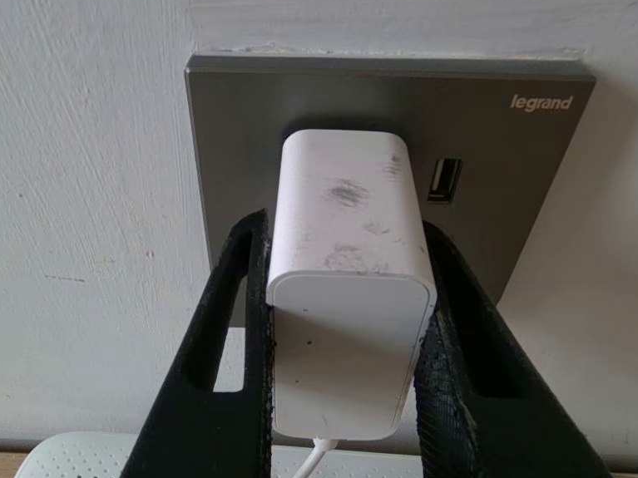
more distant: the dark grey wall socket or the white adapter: The dark grey wall socket
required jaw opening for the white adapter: 29 mm
